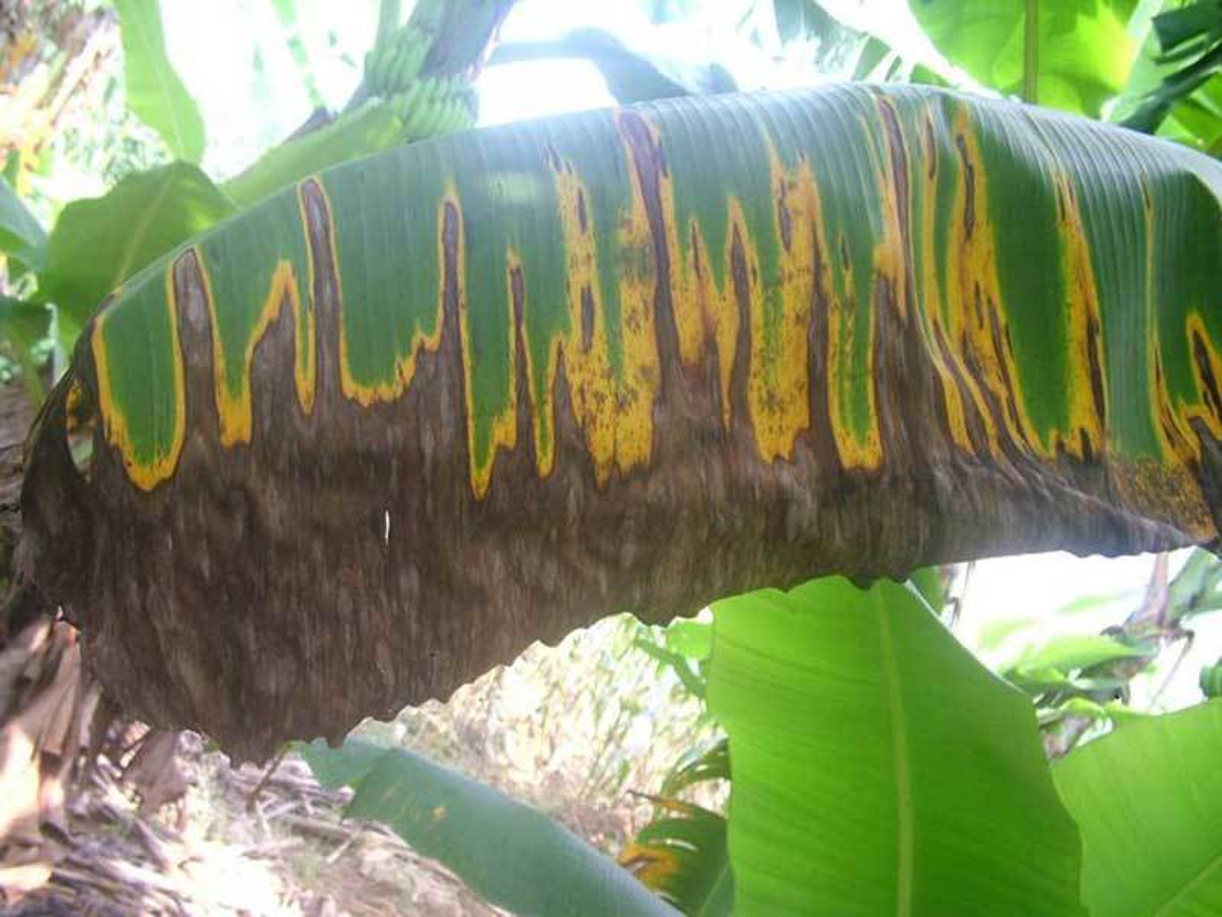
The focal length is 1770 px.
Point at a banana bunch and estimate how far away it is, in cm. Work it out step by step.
Pixel: (434, 106)
Endpoints: (397, 115), (474, 97)
Apparent span = sqrt((474 - 397)^2 + (115 - 97)^2) = 79 px
True span ≈ 18.8 cm
Depth = focal length * true span / apparent span = 1770 * 18.8 / 79 = 421.2 cm
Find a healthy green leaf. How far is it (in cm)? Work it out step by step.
Pixel: (122, 236)
Endpoints: (42, 297), (206, 176)
Apparent span = sqrt((206 - 42)^2 + (297 - 176)^2) = 204 px
True span ≈ 49.2 cm
Depth = focal length * true span / apparent span = 1770 * 49.2 / 204 = 426.9 cm
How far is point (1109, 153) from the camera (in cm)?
361.0
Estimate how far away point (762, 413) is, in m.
3.15
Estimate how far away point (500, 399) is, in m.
3.06
